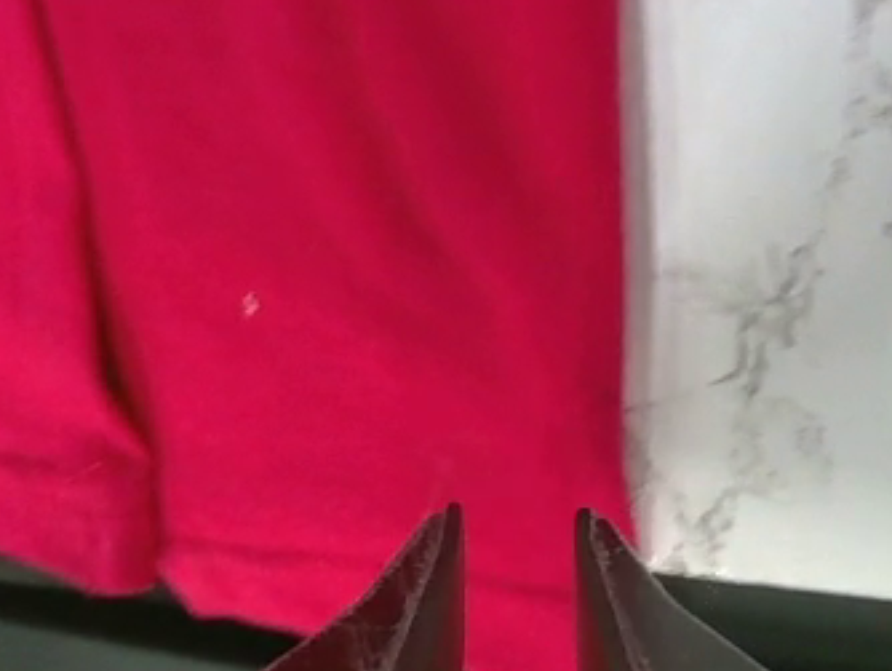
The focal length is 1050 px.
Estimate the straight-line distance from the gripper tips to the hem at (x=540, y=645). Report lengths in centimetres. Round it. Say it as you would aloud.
Four centimetres.

